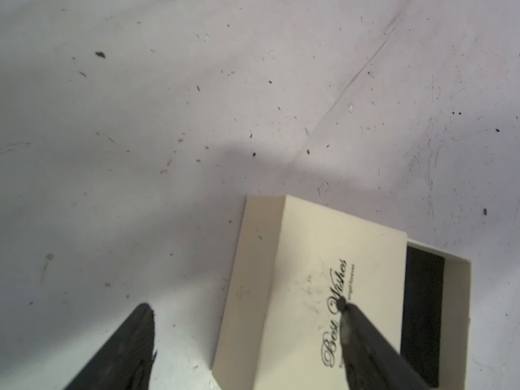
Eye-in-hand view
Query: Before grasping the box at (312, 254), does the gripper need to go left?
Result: Nope
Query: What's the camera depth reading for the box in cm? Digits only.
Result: 12.1
